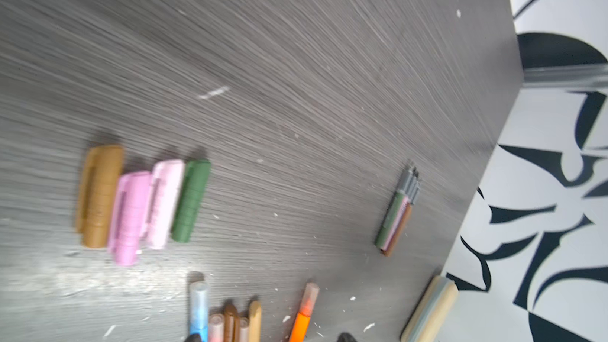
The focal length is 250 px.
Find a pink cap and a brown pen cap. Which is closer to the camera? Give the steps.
Pink cap: pixel (133, 186), depth ≈ 15.1 cm
Brown pen cap: pixel (229, 312), depth ≈ 22.8 cm
Comparison: 15.1 < 22.8
Closer to the camera: pink cap
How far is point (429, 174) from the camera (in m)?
0.415
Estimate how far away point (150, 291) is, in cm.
18.9
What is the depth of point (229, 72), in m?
0.175
